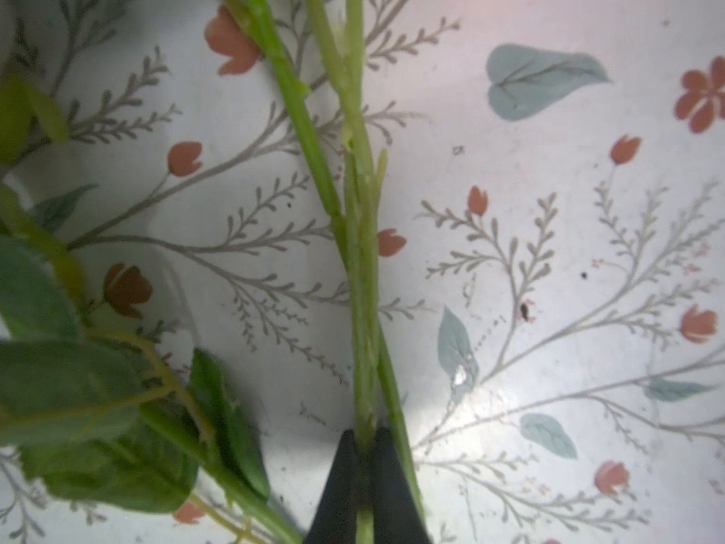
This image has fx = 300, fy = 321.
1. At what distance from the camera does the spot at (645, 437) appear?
9.8 centimetres
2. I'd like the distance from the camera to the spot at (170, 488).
9.3 centimetres
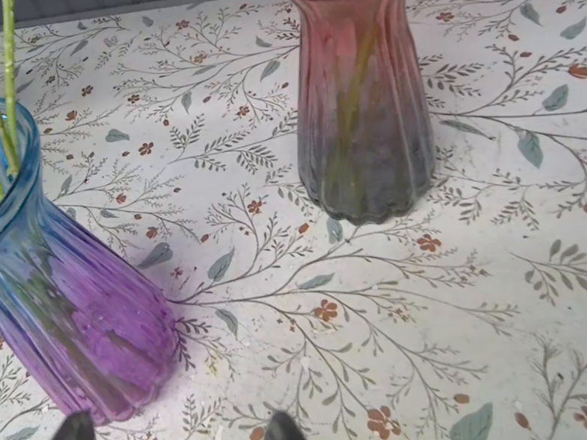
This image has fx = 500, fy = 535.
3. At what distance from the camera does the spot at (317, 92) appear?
33.4 centimetres
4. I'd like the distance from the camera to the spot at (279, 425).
9.2 centimetres
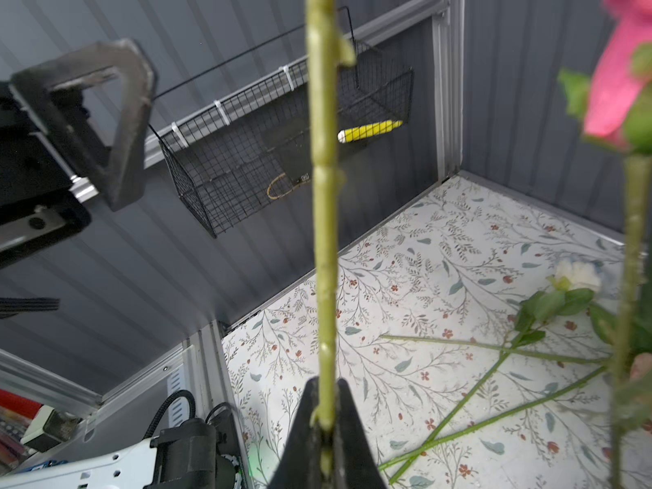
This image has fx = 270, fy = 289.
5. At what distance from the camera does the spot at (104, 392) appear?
62.0 centimetres
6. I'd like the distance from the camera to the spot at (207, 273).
59.5 centimetres
